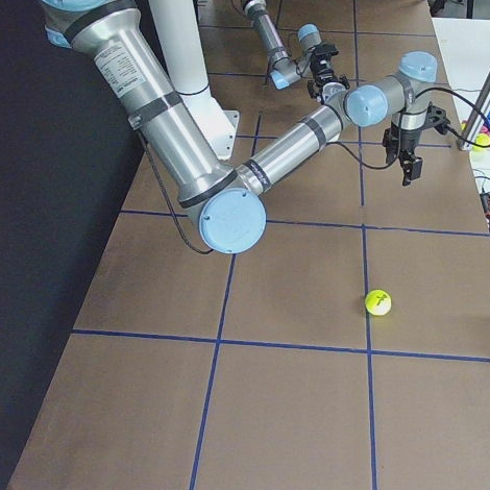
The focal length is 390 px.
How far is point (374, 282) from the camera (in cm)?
112.2
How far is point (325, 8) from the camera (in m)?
2.08
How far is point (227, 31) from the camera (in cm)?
192.4
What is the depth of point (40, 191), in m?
0.99
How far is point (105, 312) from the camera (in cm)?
106.5
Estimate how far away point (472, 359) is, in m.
0.99
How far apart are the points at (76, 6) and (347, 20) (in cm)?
178.3
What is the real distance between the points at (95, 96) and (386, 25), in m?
1.48
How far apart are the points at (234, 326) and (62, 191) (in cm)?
61.5
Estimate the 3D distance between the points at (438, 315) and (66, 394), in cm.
98.2
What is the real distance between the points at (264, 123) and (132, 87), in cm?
97.5
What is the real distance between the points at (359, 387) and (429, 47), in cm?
164.3
